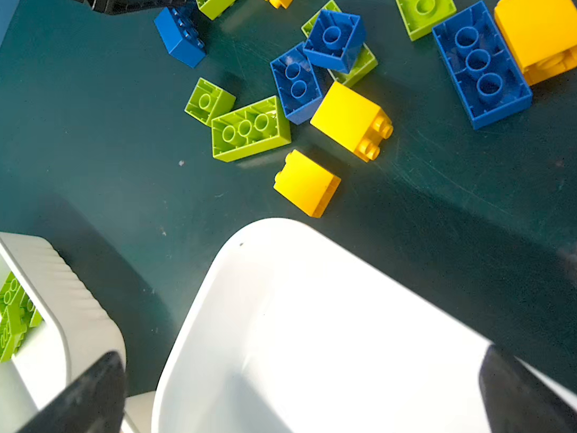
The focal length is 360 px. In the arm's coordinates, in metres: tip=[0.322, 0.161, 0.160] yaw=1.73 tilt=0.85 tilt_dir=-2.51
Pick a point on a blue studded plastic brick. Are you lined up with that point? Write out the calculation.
Blue studded plastic brick: pixel (492, 88)
Where the gripper would land if lowered vertically: (401, 312)
Gap right in the image ≈ 0.065 m
Gap up in the image ≈ 0.121 m
Image right, in the arm's axes = (cos(yaw), sin(yaw)) = (cos(1.73), sin(1.73)) = (-0.159, 0.987)
Image up, in the arm's axes = (-sin(yaw), cos(yaw)) = (-0.987, -0.159)
Move = gap right · image right + gap up · image up = 0.065 · (-0.159, 0.987) + 0.121 · (-0.987, -0.159) = (-0.130, 0.045) m
Goal = tip + move = (0.322, 0.161) + (-0.130, 0.045) = (0.192, 0.206) m
Length of the move = √((-0.130)² + 0.045²) = 0.138 m
Lined up (within 0.02 m)? 0.138 ≥ 0.02, so no
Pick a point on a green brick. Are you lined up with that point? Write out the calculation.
Green brick: pixel (425, 1)
Where the gripper would land if lowered vertically: (401, 312)
Gap right in the image ≈ 0.033 m
Gap up in the image ≈ 0.188 m
Image right, in the arm's axes = (cos(yaw), sin(yaw)) = (cos(1.73), sin(1.73)) = (-0.159, 0.987)
Image up, in the arm's axes = (-sin(yaw), cos(yaw)) = (-0.987, -0.159)
Move = gap right · image right + gap up · image up = 0.033 · (-0.159, 0.987) + 0.188 · (-0.987, -0.159) = (-0.191, 0.003) m
Goal = tip + move = (0.322, 0.161) + (-0.191, 0.003) = (0.131, 0.164) m
Length of the move = √((-0.191)² + 0.003²) = 0.191 m
Lined up (within 0.02 m)? 0.191 ≥ 0.02, so no
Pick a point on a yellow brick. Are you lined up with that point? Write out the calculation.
Yellow brick: pixel (542, 26)
Where the gripper would land if lowered vertically: (401, 312)
Gap right in the image ≈ 0.090 m
Gap up in the image ≈ 0.138 m
Image right, in the arm's axes = (cos(yaw), sin(yaw)) = (cos(1.73), sin(1.73)) = (-0.159, 0.987)
Image up, in the arm's axes = (-sin(yaw), cos(yaw)) = (-0.987, -0.159)
Move = gap right · image right + gap up · image up = 0.090 · (-0.159, 0.987) + 0.138 · (-0.987, -0.159) = (-0.151, 0.067) m
Goal = tip + move = (0.322, 0.161) + (-0.151, 0.067) = (0.171, 0.228) m
Length of the move = √((-0.151)² + 0.067²) = 0.165 m
Lined up (within 0.02 m)? 0.165 ≥ 0.02, so no
